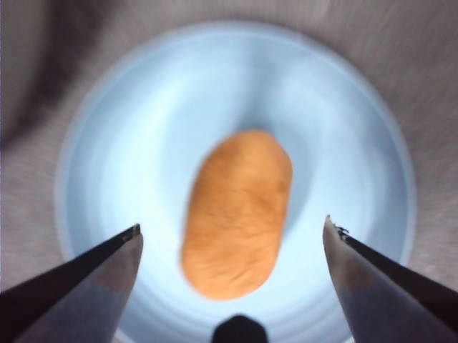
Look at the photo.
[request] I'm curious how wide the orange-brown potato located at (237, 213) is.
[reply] I'd put it at 4.7 centimetres.
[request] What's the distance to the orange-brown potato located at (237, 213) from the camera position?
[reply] Close to 14.9 centimetres.
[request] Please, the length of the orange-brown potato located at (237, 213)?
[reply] close to 8.7 centimetres
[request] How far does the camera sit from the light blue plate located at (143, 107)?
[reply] It's 19.4 centimetres away.
